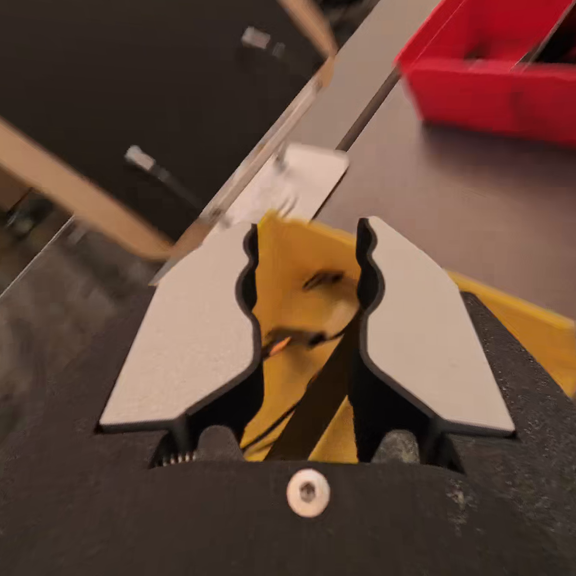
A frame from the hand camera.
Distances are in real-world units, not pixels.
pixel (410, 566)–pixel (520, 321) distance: 23.9 centimetres
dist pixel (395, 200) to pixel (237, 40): 25.5 centimetres
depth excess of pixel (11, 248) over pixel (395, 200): 233.3 centimetres
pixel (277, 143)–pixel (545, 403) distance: 35.2 centimetres
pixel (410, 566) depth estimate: 4.7 centimetres
